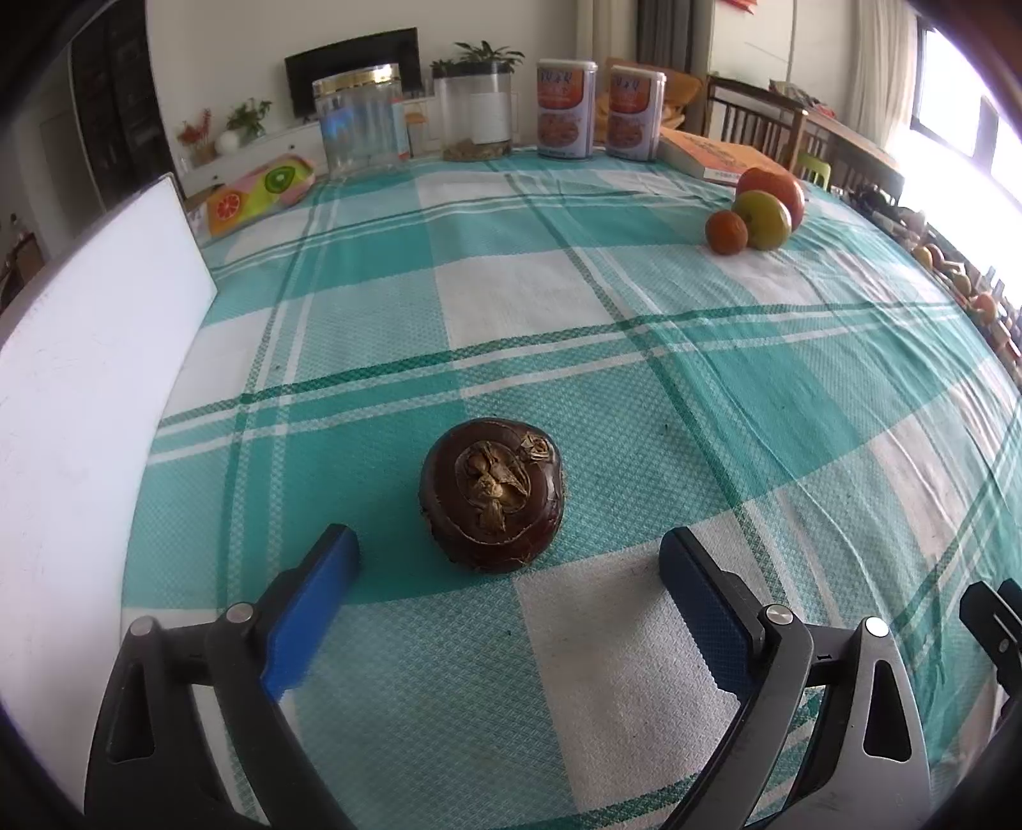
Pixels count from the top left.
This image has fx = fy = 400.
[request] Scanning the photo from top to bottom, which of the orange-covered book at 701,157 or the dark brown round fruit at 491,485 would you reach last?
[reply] The dark brown round fruit
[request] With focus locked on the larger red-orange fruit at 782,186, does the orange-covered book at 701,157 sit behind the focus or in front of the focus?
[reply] Behind the focus
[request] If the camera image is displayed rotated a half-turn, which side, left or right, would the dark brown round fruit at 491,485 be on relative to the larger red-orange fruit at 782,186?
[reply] Right
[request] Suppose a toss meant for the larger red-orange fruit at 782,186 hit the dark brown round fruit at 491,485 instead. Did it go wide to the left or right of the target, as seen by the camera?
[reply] Left
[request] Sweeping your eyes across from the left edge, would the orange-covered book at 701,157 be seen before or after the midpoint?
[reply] After
